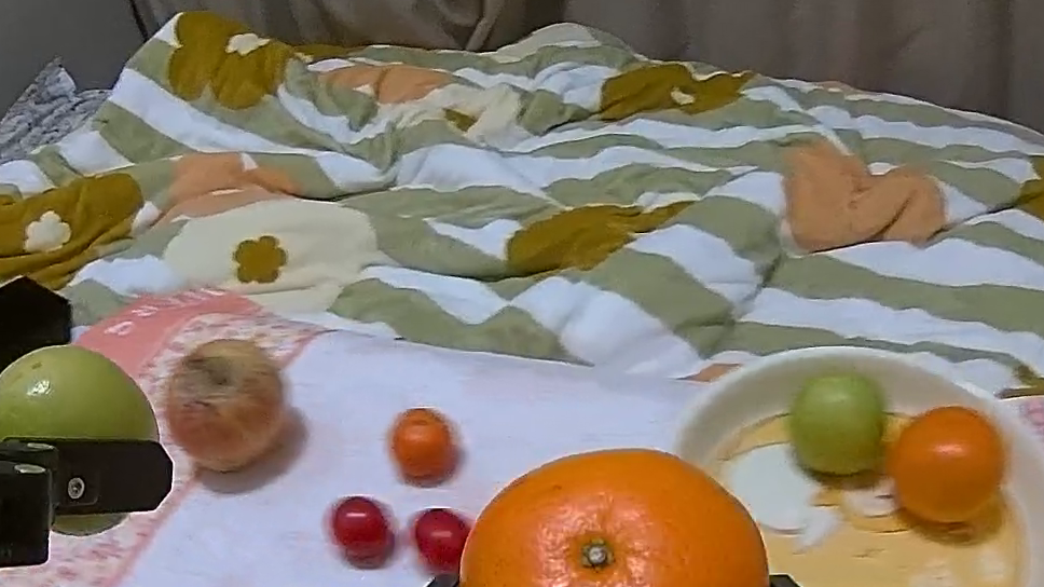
If the green apple at pixel (67, 409) drifted to the right in the image and the small green fruit at pixel (835, 423) didn't move, would the two get closer horizontally?
Answer: yes
If you sort the brownish apple at pixel (225, 418) and the small orange fruit at pixel (946, 462) by negative x ascending, which is at index 0, the small orange fruit at pixel (946, 462) or the brownish apple at pixel (225, 418)?
Answer: the small orange fruit
Which way, left or right, should you tell someone standing behind the camera and facing the same way to turn so the green apple at pixel (67, 409) is straight ahead?
Answer: left
A rangefinder aimed at the small orange fruit at pixel (946, 462) accidentally measured the green apple at pixel (67, 409) instead. Is the resulting reading for the small orange fruit at pixel (946, 462) too high or too low?
Answer: too low
If a sonar at the camera pinged, whose echo would come back last, the small green fruit at pixel (835, 423) or the green apple at pixel (67, 409)?
Answer: the small green fruit
Which side edge of the frame is the small orange fruit at pixel (946, 462) farthest from: left or right?
Answer: left
